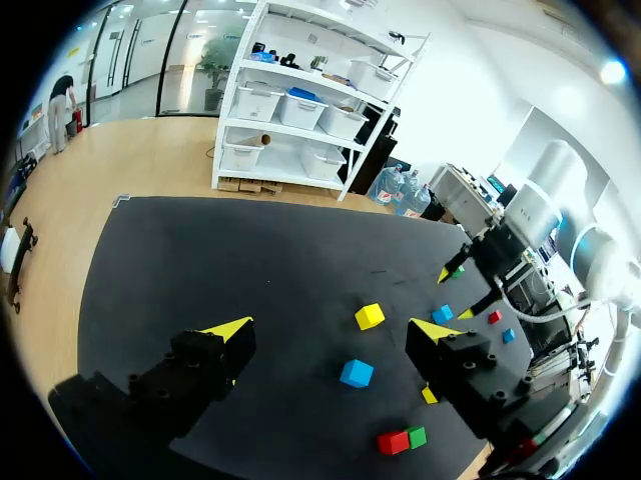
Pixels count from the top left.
**Question:** What depth does the camera see point x=301, y=301 at?
**Answer:** Around 30.5 centimetres

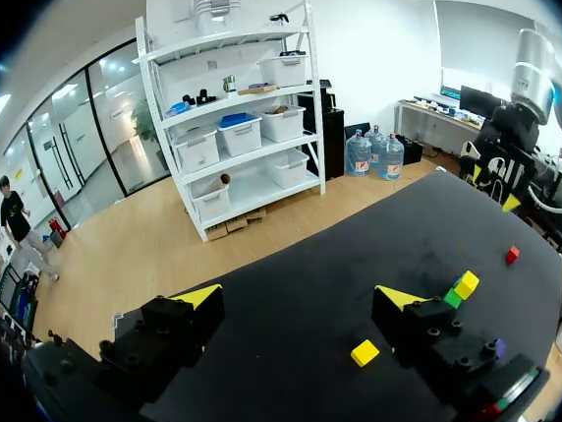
**Question:** What depth does the camera see point x=338, y=102 at?
**Answer:** Around 187.9 centimetres

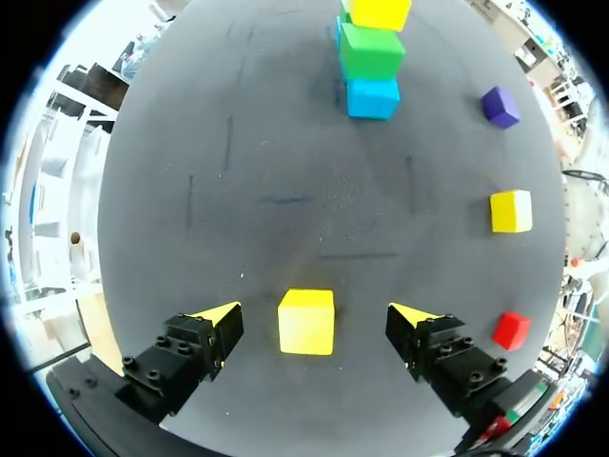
**Question:** What depth does the camera see point x=435, y=265 at?
**Answer:** Around 12.2 centimetres

